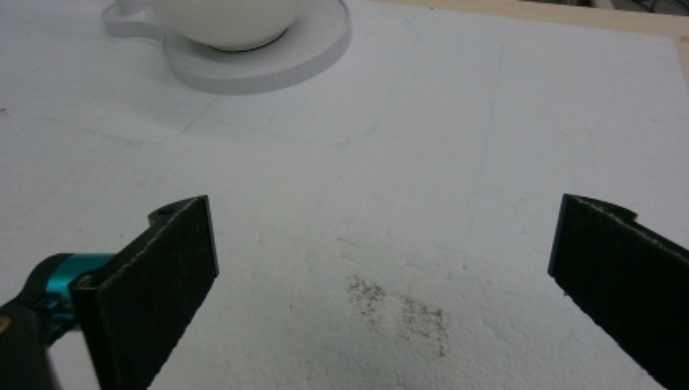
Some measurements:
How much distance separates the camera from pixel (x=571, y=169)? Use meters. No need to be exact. 0.21 m.
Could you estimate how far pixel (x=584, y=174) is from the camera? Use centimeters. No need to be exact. 21 cm.
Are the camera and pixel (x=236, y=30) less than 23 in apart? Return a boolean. True
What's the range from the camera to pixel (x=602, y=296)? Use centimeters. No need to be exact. 8 cm.
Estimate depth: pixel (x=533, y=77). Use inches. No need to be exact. 11 in.
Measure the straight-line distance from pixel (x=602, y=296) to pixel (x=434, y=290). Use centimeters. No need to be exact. 10 cm.
